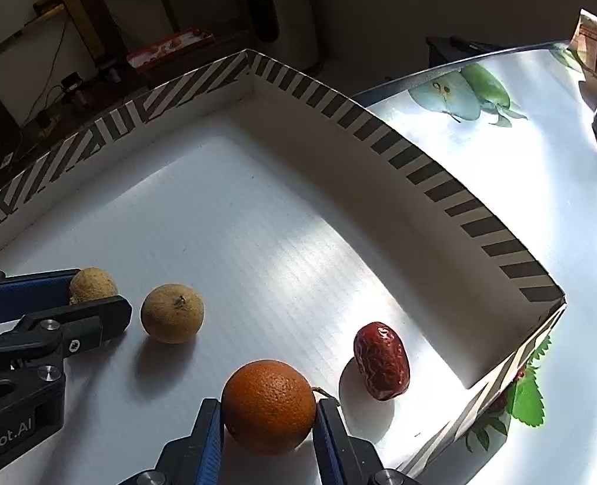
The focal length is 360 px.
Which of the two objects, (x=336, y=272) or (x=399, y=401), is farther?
(x=336, y=272)

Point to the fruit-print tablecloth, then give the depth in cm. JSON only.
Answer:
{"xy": [523, 183], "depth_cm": 19.5}

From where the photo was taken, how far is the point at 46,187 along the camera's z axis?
0.581ft

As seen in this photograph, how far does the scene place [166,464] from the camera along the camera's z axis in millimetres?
73

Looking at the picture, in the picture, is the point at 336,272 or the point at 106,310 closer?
the point at 106,310

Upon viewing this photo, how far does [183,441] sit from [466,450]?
0.107 m

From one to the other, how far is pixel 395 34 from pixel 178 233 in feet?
5.568

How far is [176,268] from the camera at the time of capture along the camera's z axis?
0.543 ft

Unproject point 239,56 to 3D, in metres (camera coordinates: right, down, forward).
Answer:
(-0.033, -0.118, 0.204)

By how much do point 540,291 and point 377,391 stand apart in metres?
0.078

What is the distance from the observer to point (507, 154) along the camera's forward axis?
0.690 ft

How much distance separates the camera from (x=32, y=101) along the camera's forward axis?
1354 mm

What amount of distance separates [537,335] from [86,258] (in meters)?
0.215

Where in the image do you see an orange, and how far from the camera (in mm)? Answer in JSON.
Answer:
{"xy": [269, 407], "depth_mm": 99}

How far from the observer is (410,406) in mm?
123

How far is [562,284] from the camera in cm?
15.4

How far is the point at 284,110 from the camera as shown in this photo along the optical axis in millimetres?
224

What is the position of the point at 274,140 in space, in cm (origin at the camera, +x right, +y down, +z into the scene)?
(-1.3, -6.2, 21.2)

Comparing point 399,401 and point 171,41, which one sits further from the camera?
point 171,41
